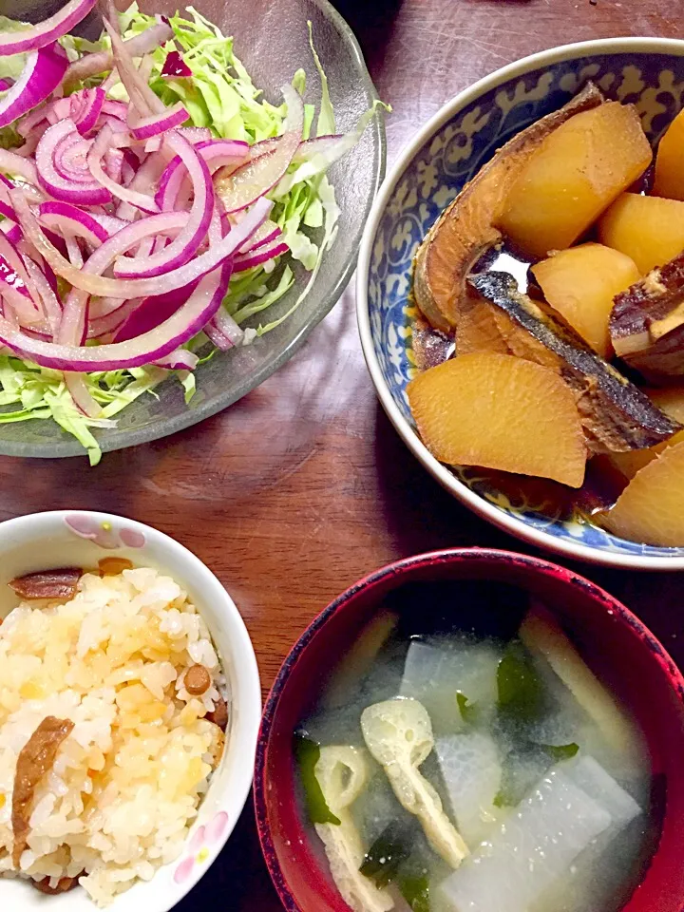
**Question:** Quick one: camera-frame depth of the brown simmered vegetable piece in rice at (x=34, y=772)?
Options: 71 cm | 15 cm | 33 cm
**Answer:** 33 cm

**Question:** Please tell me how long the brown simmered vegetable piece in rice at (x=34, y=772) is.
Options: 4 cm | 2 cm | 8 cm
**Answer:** 4 cm

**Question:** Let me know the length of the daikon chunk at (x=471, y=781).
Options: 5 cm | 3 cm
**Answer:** 3 cm

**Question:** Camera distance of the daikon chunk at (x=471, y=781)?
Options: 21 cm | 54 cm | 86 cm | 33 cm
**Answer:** 33 cm

